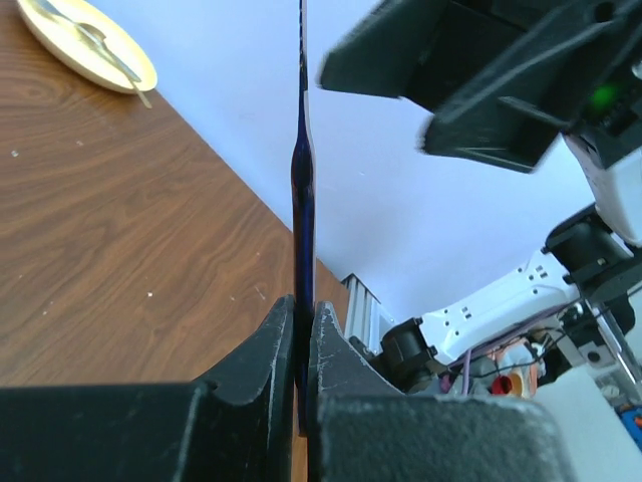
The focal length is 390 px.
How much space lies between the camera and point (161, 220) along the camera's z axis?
50.2cm

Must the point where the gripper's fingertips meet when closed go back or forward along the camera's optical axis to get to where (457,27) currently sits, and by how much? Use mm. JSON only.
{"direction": "forward", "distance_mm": 43}

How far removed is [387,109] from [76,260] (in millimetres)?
554

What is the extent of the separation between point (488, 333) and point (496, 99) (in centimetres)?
43.8

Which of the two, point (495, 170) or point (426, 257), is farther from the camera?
point (426, 257)

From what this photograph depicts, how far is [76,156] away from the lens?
0.45 m

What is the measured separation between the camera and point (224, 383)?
0.07 meters

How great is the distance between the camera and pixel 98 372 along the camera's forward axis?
328 millimetres

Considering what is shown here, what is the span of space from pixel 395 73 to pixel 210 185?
50.8cm

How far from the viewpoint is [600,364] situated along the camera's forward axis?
0.85 metres

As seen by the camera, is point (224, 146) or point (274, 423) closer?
point (274, 423)

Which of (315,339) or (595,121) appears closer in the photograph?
(315,339)

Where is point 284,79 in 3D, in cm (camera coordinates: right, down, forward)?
(-7.9, -30.2, 71.5)

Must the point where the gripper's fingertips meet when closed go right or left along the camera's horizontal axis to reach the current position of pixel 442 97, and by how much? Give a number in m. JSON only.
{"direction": "right", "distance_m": 0.069}

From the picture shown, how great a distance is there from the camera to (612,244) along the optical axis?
1.509 feet

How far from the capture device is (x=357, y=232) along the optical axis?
0.82m

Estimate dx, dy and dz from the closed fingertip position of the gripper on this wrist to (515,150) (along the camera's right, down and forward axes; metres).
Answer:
(0.095, -0.068, 0.031)

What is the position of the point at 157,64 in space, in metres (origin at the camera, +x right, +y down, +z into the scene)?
(-0.320, -0.339, 0.732)

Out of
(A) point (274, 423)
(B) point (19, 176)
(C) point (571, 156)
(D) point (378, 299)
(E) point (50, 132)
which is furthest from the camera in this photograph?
(D) point (378, 299)

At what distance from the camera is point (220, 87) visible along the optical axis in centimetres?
73.6

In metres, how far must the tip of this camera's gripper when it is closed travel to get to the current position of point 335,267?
0.72

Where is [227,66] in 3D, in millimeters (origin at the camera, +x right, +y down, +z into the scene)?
(-185, -328, 719)

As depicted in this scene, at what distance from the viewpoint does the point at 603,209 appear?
403mm

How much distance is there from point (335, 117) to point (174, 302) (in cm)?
46.2

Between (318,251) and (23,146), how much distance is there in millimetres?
553

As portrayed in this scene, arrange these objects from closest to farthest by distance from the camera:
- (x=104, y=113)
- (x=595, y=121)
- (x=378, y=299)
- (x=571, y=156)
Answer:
1. (x=595, y=121)
2. (x=104, y=113)
3. (x=571, y=156)
4. (x=378, y=299)

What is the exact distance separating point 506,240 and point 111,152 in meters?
0.71
